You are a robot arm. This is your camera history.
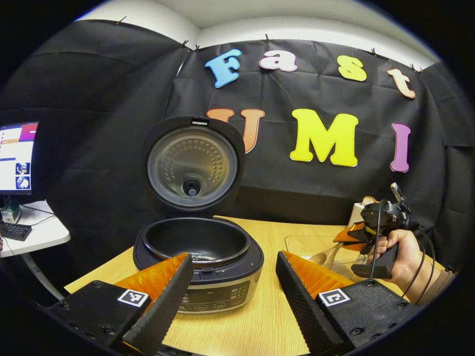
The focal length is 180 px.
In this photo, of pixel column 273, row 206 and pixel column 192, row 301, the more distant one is pixel column 273, row 206.
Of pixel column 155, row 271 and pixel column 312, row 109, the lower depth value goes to pixel column 155, row 271.
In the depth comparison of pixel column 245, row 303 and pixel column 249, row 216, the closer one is pixel column 245, row 303.
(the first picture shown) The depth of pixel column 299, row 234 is 628 mm.
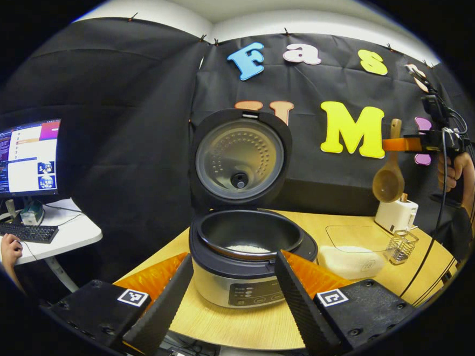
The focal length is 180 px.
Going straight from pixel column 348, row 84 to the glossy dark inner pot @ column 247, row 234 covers 890 mm.
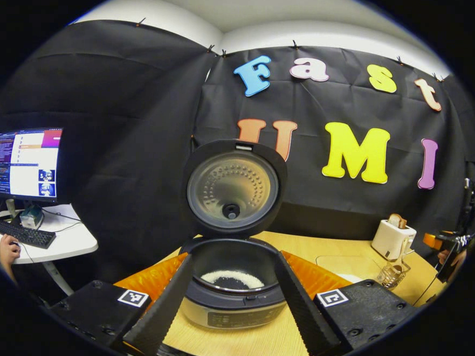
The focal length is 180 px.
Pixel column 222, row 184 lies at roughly 338 mm from the camera.
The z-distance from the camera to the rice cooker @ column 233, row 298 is 181 mm.
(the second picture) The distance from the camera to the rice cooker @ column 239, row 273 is 171 mm.
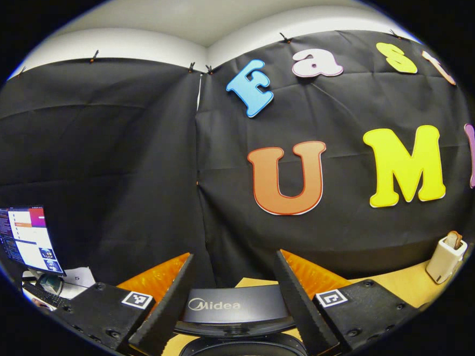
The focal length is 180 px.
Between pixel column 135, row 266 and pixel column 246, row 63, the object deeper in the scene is pixel column 246, row 63.
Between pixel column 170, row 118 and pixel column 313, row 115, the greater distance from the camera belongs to pixel column 170, row 118.
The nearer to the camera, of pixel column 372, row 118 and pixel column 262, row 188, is pixel column 372, row 118.
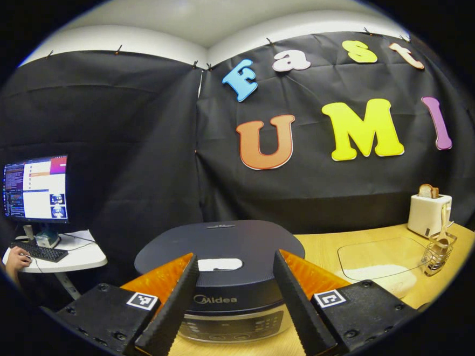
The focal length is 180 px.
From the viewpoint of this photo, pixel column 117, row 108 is 683 mm away.
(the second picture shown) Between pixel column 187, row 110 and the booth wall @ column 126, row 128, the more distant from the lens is pixel column 187, row 110.
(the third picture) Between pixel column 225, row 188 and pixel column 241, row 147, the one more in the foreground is pixel column 241, row 147.
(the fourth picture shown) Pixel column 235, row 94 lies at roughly 783 mm from the camera.
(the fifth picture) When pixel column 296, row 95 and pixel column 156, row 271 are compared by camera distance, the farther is pixel column 296, row 95.
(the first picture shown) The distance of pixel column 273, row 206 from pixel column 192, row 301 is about 665 mm.
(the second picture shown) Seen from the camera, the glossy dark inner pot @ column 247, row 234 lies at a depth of 360 mm.
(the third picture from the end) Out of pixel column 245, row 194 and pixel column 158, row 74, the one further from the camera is pixel column 158, row 74.
